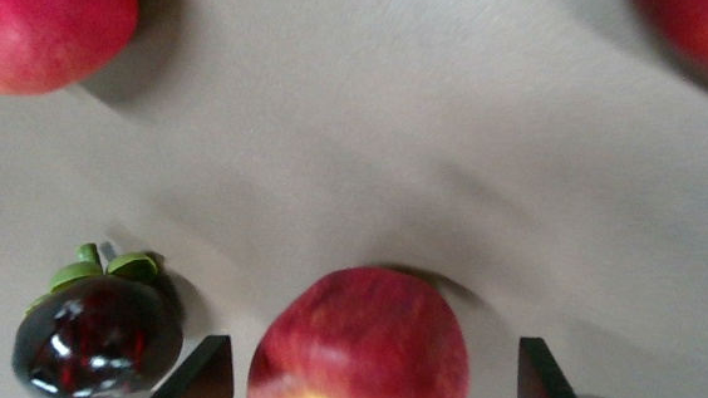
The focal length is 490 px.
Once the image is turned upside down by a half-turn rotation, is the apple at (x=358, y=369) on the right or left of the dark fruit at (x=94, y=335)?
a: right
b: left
b
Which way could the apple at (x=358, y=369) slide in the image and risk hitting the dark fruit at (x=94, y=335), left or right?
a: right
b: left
b
